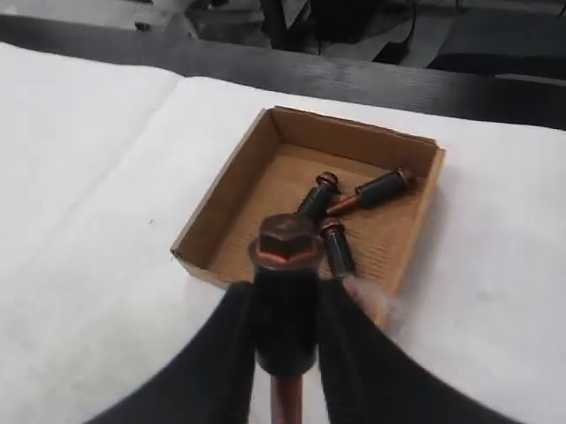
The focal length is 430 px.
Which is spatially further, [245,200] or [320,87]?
[320,87]

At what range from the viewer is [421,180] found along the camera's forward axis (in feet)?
1.14

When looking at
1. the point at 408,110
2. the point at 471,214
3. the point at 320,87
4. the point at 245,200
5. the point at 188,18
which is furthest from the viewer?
the point at 188,18

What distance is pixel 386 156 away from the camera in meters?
0.36

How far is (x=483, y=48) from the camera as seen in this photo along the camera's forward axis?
875mm

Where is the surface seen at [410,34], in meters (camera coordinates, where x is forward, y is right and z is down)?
(1.580, 0.462, -0.575)

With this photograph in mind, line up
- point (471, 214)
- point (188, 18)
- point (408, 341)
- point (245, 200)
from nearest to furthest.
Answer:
point (408, 341) < point (471, 214) < point (245, 200) < point (188, 18)

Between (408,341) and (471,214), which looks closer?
(408,341)

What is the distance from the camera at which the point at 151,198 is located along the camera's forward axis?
0.39 m

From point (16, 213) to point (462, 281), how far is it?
39.2 cm

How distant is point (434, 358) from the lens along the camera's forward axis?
27.5cm

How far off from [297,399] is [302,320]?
0.097ft

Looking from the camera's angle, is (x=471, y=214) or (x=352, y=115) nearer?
(x=471, y=214)

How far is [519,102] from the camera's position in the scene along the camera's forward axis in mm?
389

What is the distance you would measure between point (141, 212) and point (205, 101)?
0.14 metres

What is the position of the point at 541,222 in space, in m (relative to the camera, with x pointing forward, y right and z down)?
(0.316, 0.187, 0.021)

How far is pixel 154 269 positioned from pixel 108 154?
0.15m

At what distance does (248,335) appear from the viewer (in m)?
0.10

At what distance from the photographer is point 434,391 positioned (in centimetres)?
6.8

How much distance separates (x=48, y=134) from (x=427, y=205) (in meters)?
0.40

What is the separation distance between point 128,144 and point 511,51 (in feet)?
2.50

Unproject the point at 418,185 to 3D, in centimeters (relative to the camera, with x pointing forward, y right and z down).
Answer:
(34.7, 10.8, -0.6)

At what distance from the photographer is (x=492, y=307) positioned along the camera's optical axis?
0.941ft
